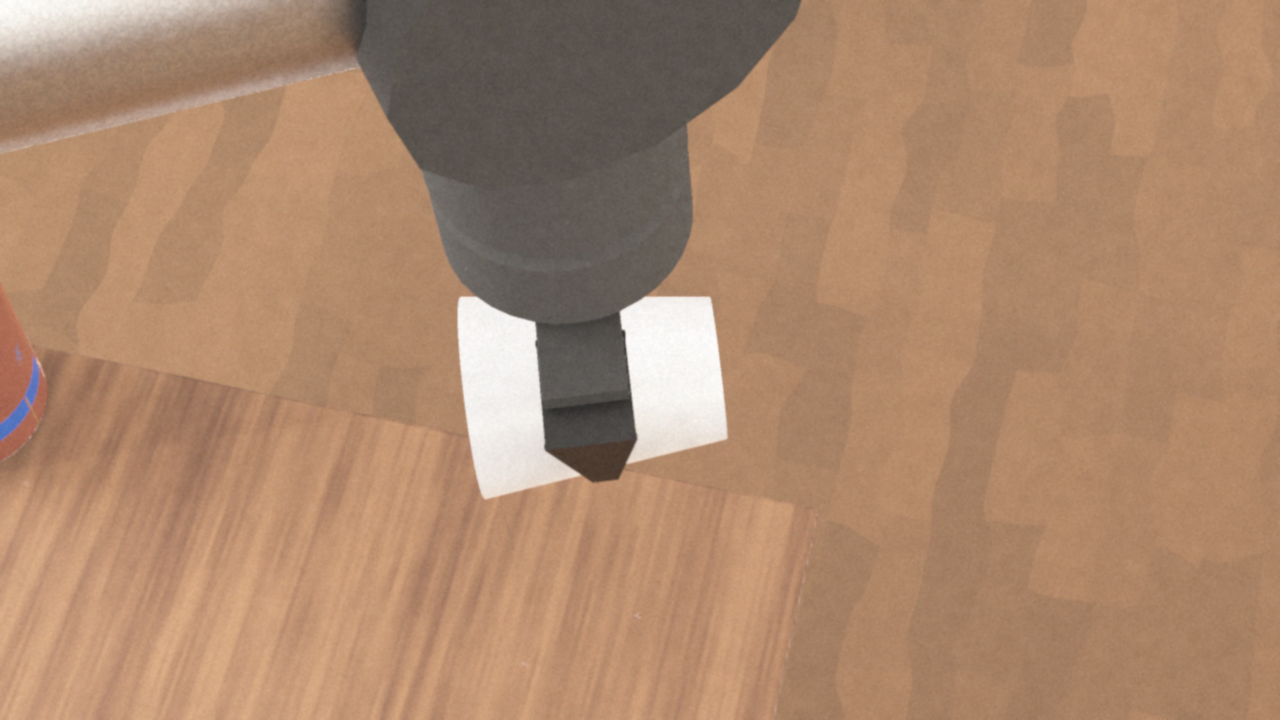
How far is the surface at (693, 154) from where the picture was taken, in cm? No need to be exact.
189 centimetres
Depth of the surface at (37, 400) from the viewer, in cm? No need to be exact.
102 centimetres
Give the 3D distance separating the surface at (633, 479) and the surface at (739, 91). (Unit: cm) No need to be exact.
95 centimetres
